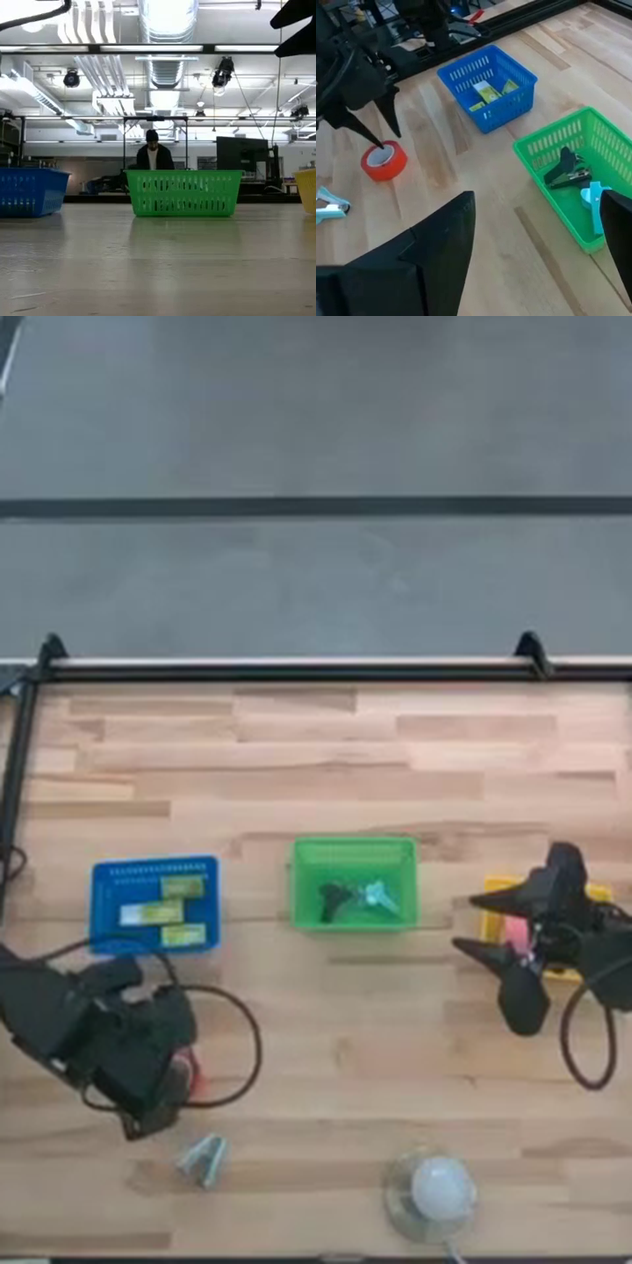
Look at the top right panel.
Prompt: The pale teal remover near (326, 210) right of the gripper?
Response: No

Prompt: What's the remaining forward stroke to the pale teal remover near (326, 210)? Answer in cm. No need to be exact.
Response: 24 centimetres

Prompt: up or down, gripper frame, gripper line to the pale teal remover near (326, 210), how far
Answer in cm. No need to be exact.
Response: Down: 15 centimetres

